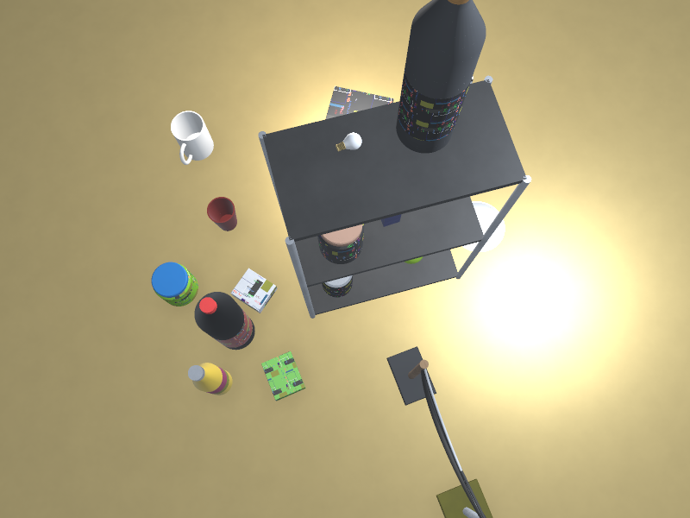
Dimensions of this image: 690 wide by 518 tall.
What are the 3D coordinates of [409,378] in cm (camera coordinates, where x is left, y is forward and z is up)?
(-14.9, 138.6, -27.7)

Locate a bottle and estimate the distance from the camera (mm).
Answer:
(210, 378), 1236 mm

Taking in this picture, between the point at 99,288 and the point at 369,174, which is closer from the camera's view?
the point at 369,174

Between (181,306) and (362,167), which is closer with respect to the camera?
(362,167)

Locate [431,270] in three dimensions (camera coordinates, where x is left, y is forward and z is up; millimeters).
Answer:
(-211, 1461, -28)

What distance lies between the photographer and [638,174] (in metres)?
1.541

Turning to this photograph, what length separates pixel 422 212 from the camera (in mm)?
1195

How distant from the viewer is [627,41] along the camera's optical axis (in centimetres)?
165.2

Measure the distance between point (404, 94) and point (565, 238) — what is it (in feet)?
2.785

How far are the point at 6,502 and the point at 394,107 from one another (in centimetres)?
120.4

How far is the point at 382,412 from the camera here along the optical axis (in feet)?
4.528

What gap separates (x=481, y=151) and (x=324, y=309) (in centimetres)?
64.7

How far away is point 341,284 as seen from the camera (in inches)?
52.72

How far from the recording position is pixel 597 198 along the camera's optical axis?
1.524 metres

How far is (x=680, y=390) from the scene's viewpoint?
1.390m

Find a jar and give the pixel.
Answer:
(174, 284)

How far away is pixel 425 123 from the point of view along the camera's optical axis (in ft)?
2.719

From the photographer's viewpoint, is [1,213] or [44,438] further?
[1,213]

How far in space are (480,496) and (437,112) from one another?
901mm
